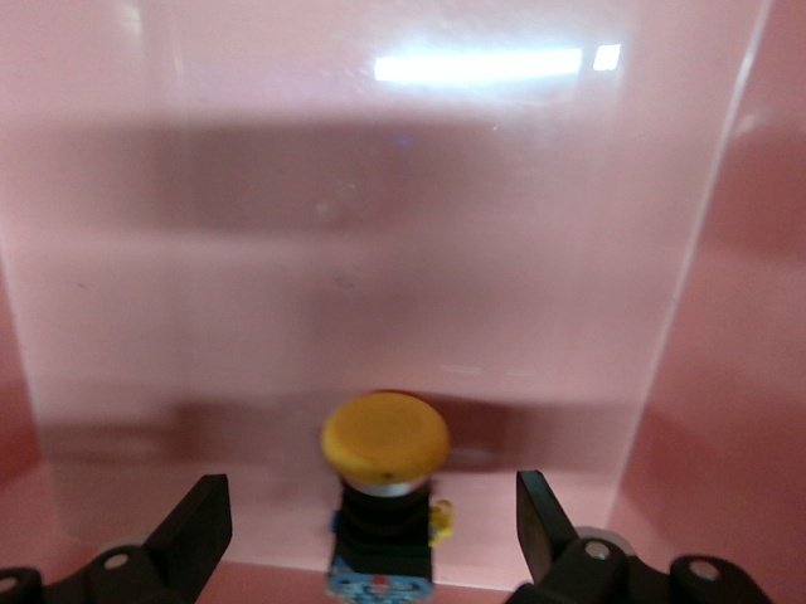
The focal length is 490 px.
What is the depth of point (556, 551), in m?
0.113
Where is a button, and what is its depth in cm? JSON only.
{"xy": [383, 442], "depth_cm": 15.3}
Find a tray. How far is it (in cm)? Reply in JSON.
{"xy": [379, 228], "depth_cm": 14.9}
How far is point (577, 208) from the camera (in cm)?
14.4
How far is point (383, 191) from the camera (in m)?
0.145
